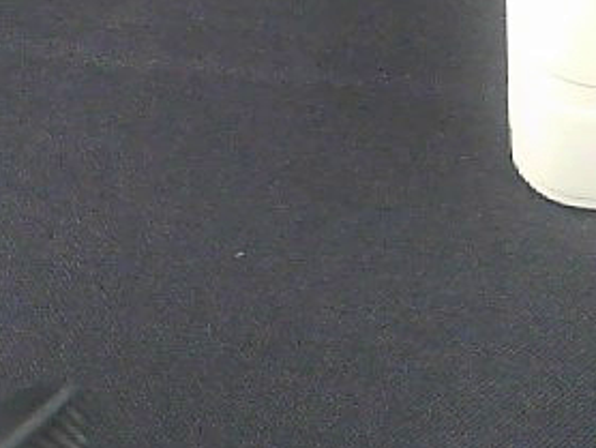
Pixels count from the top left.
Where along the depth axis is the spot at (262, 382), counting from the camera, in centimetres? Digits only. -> 33.4
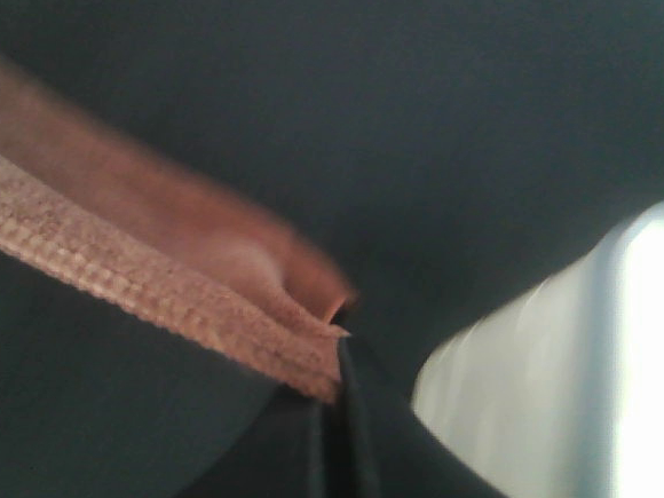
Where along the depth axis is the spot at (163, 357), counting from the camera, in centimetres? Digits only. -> 32.3
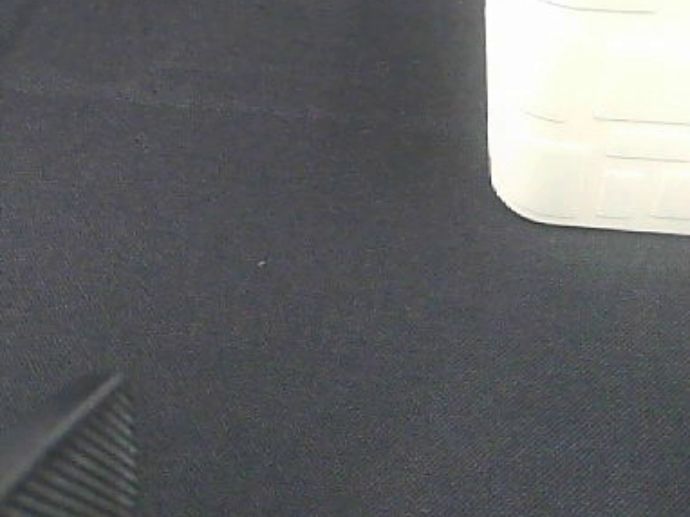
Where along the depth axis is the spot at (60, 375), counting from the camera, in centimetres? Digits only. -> 34.1
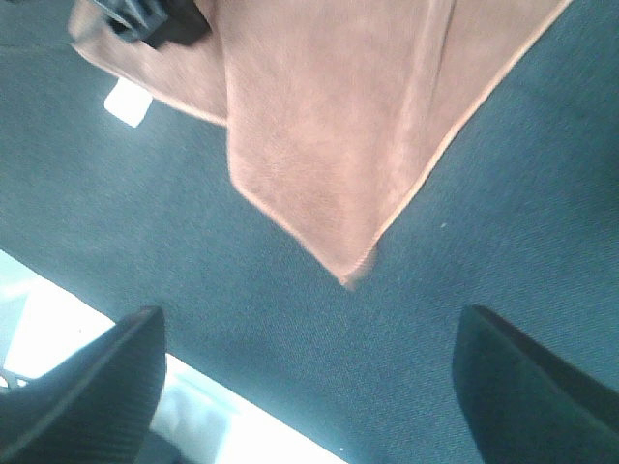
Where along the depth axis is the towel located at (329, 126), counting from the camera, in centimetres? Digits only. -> 34.3
